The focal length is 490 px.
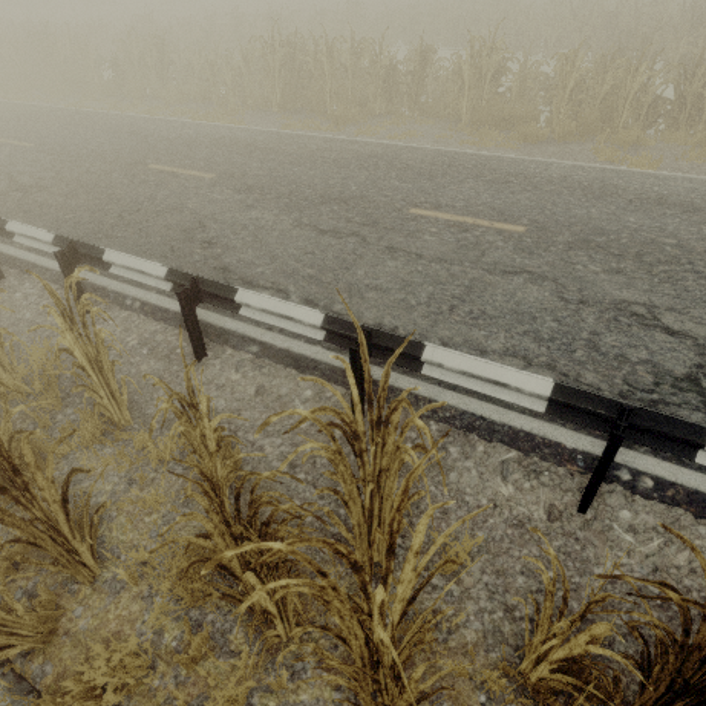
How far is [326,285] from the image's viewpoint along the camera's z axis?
626 centimetres

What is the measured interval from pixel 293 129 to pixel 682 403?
1168cm

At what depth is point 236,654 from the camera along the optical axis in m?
2.96

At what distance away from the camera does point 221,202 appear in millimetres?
8507

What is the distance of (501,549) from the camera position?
140 inches

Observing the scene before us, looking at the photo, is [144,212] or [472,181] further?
[472,181]

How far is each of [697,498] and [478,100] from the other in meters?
11.8

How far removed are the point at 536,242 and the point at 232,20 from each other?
24241 mm

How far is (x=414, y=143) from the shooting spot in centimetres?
1177

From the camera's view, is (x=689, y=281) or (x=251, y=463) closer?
(x=251, y=463)

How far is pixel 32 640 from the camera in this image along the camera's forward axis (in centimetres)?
296

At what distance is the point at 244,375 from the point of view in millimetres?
5183

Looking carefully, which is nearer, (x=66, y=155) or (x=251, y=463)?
(x=251, y=463)

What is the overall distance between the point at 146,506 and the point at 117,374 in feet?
6.54

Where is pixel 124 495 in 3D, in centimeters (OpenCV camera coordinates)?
(-195, 122, 398)

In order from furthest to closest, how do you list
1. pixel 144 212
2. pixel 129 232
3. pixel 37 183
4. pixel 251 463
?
1. pixel 37 183
2. pixel 144 212
3. pixel 129 232
4. pixel 251 463

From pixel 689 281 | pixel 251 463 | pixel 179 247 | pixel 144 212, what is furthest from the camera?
pixel 144 212

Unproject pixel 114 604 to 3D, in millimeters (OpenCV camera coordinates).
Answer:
(-1695, 1779, 3236)

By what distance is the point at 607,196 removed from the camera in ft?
26.8

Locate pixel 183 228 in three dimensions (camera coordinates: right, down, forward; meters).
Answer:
(-2.69, -1.92, 7.77)

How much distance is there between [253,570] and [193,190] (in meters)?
7.92

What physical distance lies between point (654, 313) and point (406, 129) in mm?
9124

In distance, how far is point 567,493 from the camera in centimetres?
391
